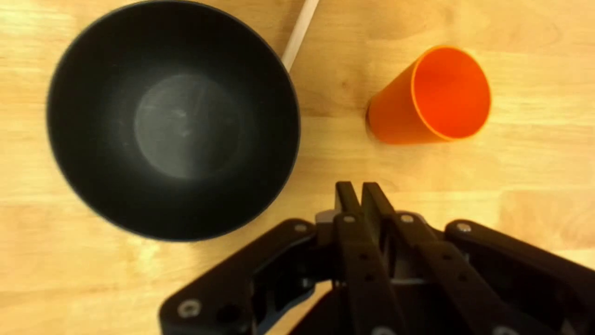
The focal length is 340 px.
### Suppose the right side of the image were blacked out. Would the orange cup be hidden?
Yes

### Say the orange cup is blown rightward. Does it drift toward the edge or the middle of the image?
The edge

